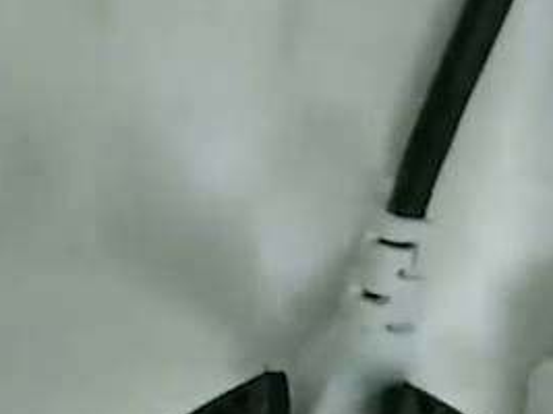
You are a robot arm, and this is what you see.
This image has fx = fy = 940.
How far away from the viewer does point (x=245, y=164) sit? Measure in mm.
about 134 millimeters

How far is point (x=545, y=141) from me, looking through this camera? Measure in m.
about 0.132 meters

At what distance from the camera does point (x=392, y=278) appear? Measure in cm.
about 13.4 centimeters

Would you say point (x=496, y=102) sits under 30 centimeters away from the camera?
yes

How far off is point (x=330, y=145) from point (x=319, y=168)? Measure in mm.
about 4 millimeters

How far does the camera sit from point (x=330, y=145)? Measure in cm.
about 13.2 centimeters

